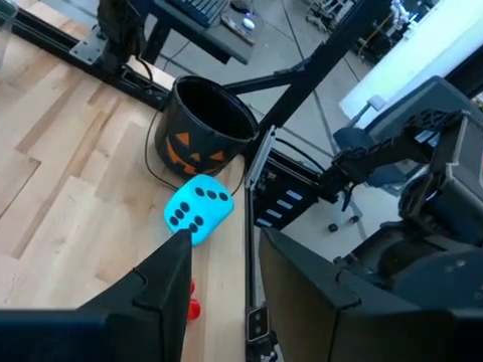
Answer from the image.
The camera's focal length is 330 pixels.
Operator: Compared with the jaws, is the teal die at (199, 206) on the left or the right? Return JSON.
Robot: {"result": "left"}
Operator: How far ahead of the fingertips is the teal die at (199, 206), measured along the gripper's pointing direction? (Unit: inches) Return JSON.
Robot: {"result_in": 13.5}
